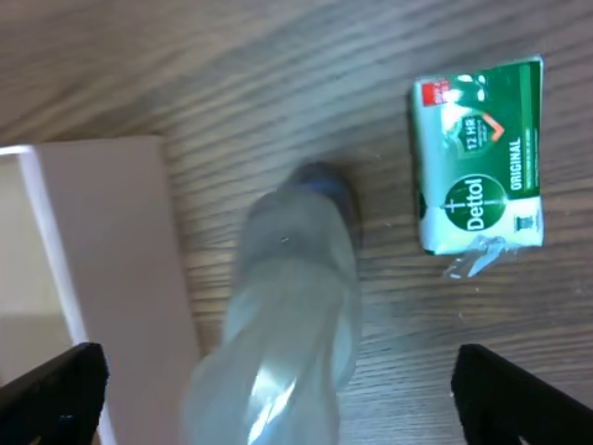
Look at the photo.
**please estimate depth for the box wall located at [116, 247]**
~191 mm

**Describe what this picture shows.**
A green and white Dettol Original packet lies on a wooden surface beside a blurry, translucent whitish object and part of an open pale box, with dark gripper tips at the lower edges.

**Determine whether the soap located at [478, 156] is positioned at a distance of less than 80 mm from the camera. Answer yes or no.**
no

